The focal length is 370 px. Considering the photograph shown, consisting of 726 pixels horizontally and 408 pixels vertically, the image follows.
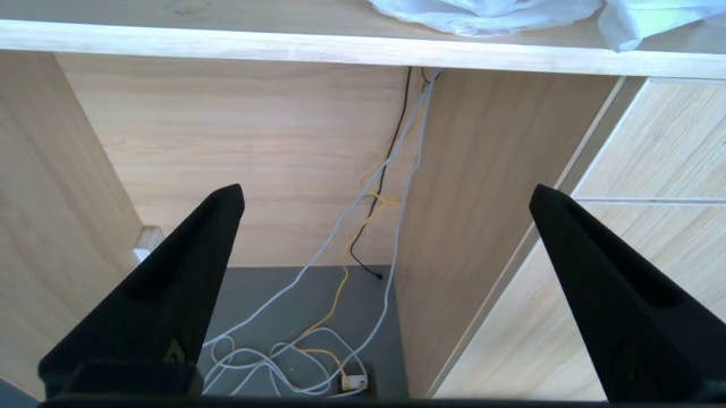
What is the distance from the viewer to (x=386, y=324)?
1090mm

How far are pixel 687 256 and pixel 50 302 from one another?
104.4 cm

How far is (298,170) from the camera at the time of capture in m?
0.913

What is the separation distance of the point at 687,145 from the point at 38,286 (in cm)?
94.9

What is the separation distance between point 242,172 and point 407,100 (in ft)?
1.406

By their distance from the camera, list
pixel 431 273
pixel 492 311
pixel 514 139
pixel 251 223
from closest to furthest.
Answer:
pixel 514 139
pixel 492 311
pixel 431 273
pixel 251 223

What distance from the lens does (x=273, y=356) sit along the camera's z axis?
1023 mm

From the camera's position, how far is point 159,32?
246mm

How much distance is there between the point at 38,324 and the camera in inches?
26.52

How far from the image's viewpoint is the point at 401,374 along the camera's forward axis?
1.016 m

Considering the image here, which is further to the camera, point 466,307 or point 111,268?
point 111,268

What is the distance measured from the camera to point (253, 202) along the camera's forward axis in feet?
3.252

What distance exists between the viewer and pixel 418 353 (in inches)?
35.37

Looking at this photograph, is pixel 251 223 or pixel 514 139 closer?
pixel 514 139

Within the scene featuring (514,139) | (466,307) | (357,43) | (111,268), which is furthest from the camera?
(111,268)

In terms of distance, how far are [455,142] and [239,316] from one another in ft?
2.582

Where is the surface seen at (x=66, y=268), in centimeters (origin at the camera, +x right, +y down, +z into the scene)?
(-56.5, 10.2, 73.1)

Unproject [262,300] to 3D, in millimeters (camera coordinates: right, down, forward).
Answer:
(-281, 254, 1108)

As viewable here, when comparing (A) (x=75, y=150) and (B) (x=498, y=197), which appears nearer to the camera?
(B) (x=498, y=197)

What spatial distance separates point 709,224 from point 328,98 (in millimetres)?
642

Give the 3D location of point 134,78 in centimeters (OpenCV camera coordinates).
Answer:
(-43.5, -26.6, 72.9)

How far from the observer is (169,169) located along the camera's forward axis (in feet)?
2.920

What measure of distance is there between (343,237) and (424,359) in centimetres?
40.7
